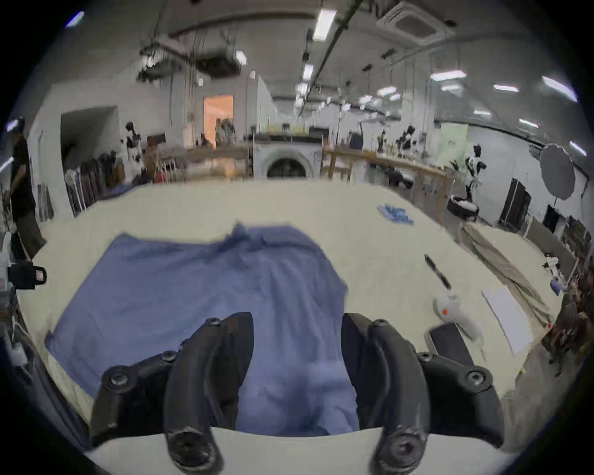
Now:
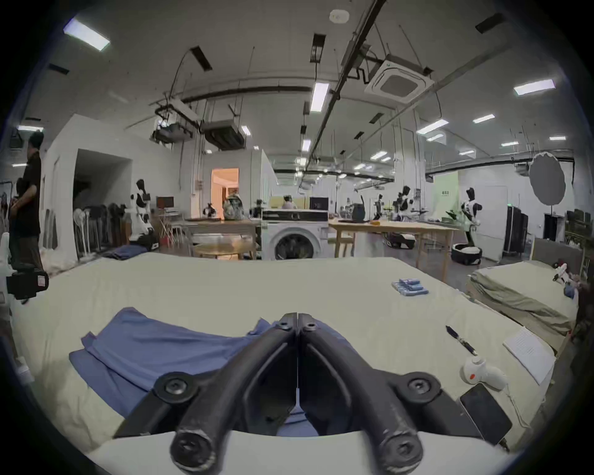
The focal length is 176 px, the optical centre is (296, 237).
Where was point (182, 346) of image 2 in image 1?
[168, 256]
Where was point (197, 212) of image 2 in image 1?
[190, 144]
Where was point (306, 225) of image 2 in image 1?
[299, 148]
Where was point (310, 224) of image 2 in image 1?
[303, 148]
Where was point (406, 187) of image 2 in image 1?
[411, 127]
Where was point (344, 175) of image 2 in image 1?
[348, 107]
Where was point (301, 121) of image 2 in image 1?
[303, 48]
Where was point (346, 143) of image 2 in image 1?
[353, 74]
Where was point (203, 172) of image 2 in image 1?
[195, 103]
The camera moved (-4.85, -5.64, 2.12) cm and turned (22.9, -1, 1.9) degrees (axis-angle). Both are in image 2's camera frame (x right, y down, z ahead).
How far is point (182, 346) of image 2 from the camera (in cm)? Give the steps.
In image 1: (168, 256)
Lens distortion: too large to triangulate
Depth ≈ 29.9 cm
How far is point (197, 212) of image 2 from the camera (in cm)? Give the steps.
In image 1: (190, 144)
Lens distortion: too large to triangulate
Depth ≈ 581.9 cm
